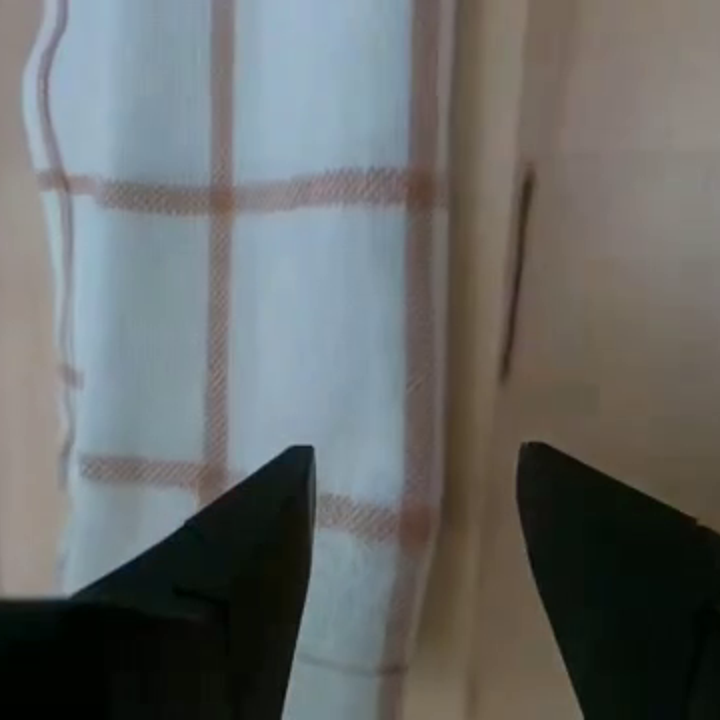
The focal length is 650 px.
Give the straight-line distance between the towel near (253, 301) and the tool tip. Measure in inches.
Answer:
2.6 inches
